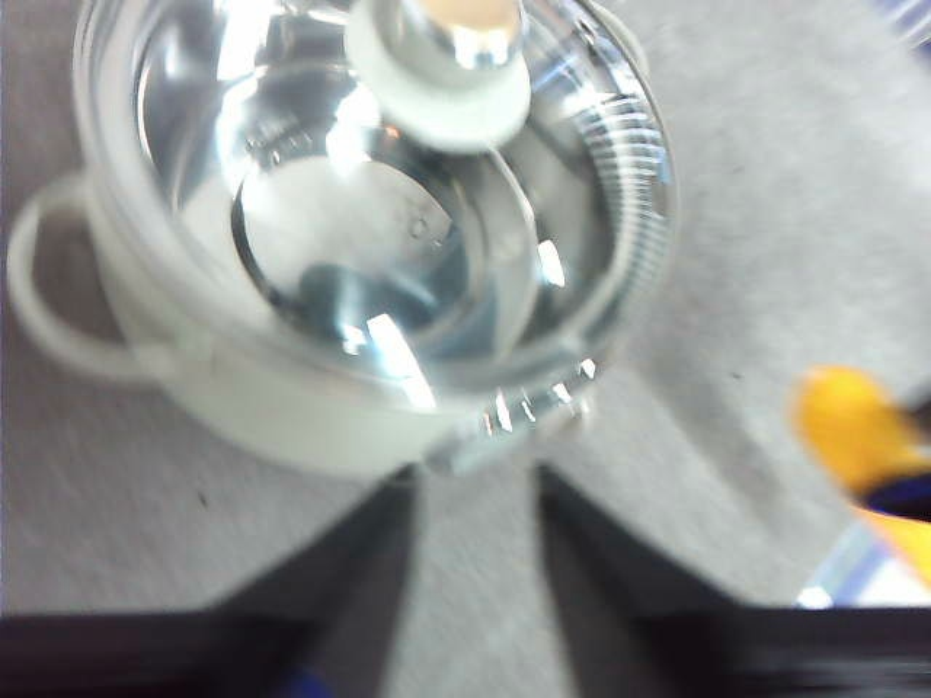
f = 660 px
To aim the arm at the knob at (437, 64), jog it 0.013 m to the left and 0.083 m up.
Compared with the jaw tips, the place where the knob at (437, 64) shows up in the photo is higher.
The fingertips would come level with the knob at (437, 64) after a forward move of 0.121 m.
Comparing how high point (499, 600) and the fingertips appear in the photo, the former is lower.
